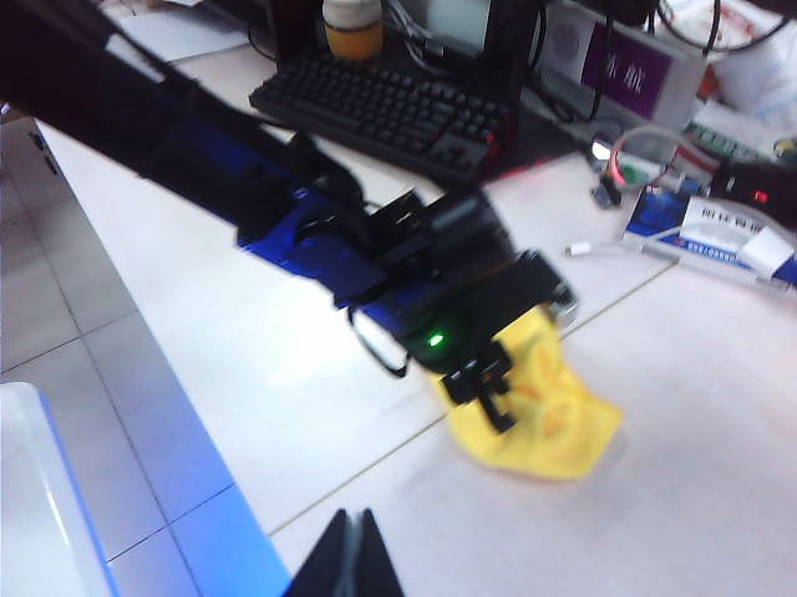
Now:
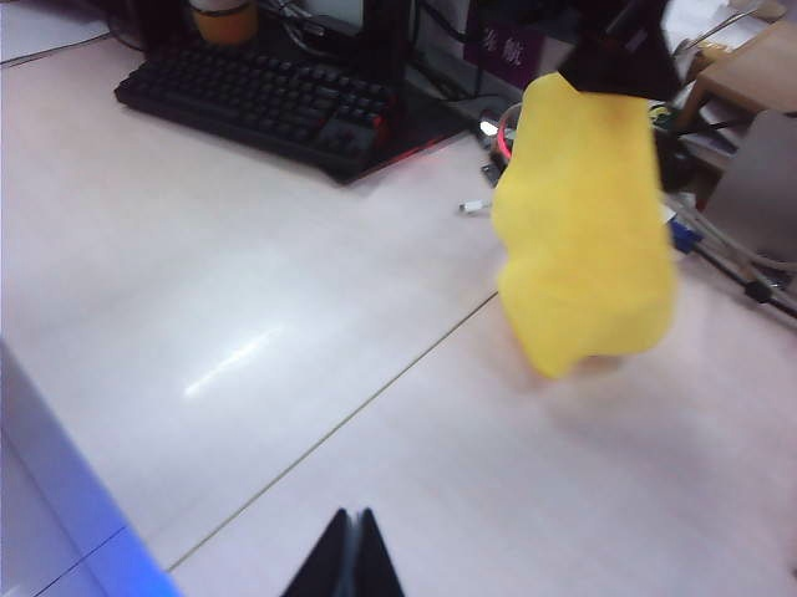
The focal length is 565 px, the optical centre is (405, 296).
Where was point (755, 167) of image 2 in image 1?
out of view
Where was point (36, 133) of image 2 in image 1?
hidden
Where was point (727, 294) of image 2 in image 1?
out of view
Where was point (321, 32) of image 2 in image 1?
[442, 51]
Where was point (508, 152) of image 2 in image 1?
[620, 177]
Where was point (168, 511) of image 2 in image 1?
[273, 482]
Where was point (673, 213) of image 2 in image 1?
[793, 251]
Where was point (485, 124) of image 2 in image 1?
[597, 148]
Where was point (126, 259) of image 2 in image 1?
hidden
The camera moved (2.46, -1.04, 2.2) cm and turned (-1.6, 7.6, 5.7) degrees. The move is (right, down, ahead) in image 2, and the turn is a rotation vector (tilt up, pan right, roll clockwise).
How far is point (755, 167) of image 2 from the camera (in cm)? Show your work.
Same point in image 1: out of view, so can't triangulate
Depth: about 55.3 cm
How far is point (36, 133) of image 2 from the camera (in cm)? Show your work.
Same point in image 1: hidden, so can't triangulate
Depth: about 72.3 cm
